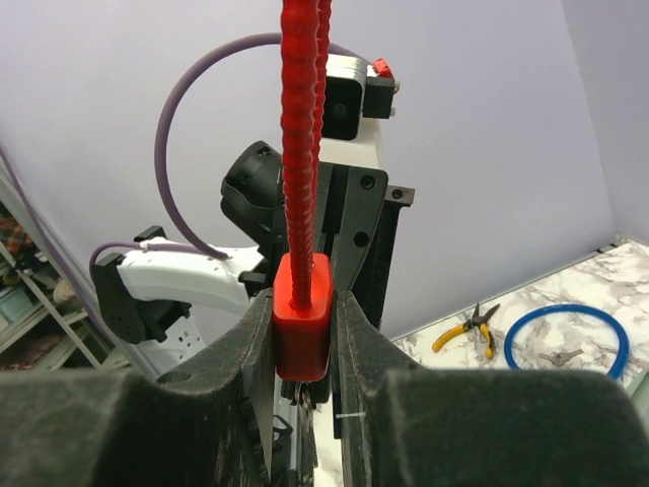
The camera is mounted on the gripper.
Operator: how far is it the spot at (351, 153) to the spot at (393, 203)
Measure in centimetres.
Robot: 3.9
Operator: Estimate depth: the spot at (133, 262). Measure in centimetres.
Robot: 43.8
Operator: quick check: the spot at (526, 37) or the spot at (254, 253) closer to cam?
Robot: spot at (254, 253)
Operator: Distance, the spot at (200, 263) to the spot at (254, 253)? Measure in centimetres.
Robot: 5.8
